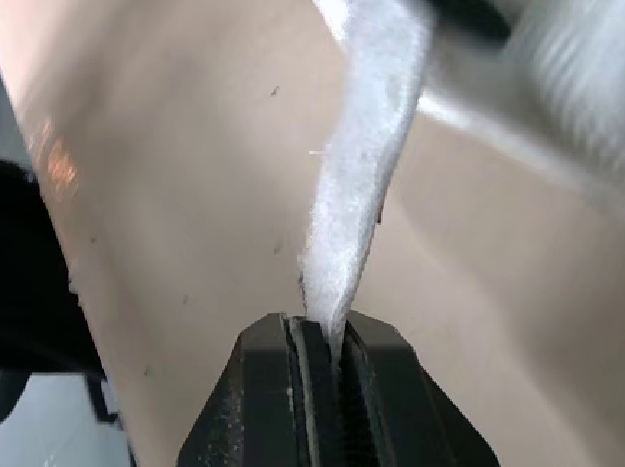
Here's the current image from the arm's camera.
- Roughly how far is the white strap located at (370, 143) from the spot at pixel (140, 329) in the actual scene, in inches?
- 6.2 in
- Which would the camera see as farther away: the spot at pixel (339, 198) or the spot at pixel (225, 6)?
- the spot at pixel (225, 6)
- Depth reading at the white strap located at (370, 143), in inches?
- 3.0 in
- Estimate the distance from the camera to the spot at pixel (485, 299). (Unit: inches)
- 5.3 in
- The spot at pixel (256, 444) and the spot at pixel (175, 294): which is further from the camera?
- the spot at pixel (175, 294)
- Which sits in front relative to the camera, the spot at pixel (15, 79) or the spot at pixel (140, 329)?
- the spot at pixel (140, 329)
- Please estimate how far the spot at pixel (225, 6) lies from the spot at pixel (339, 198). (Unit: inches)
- 6.5 in
